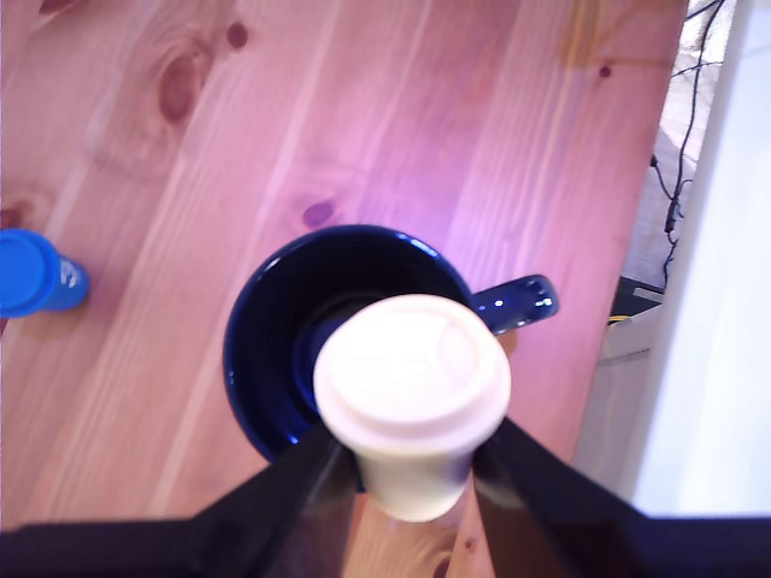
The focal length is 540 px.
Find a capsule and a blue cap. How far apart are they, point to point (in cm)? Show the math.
Capsule: pixel (411, 383), depth ≈ 9.6 cm
Blue cap: pixel (33, 273), depth ≈ 22.1 cm
Gap in the image plane ≈ 15.0 cm
Depth gap = 22.1 − 9.6 = 12.5 cm
Total distance = √(gap in the image plane² + depth gap²) = √(15.0² + 12.5²) = 19.5 cm
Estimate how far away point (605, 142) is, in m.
0.28
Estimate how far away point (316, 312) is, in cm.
24.2
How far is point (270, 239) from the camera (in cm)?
26.7
